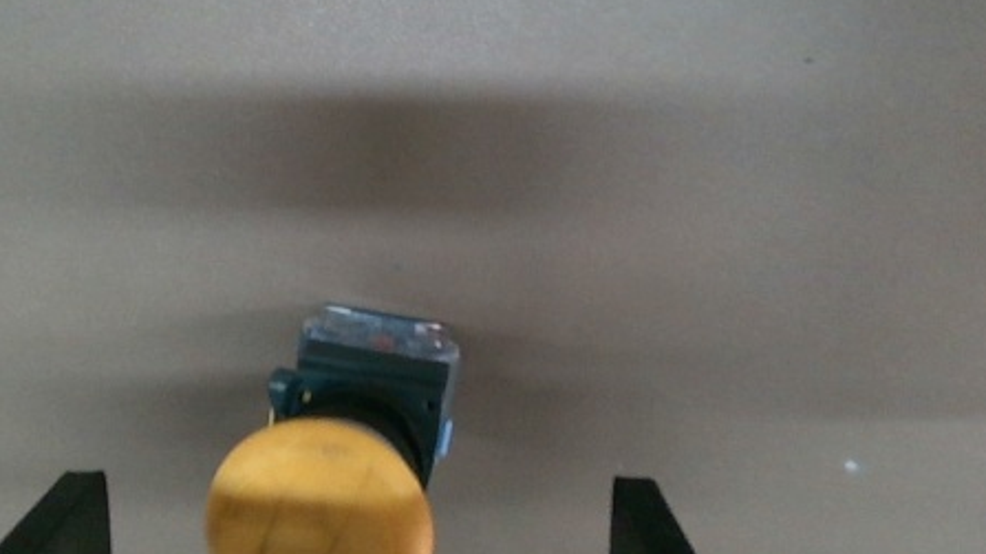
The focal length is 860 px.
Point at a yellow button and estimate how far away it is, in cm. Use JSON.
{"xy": [318, 515], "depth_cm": 13.5}
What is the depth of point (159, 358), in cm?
21.6
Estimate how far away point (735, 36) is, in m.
0.200
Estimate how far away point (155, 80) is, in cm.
20.3
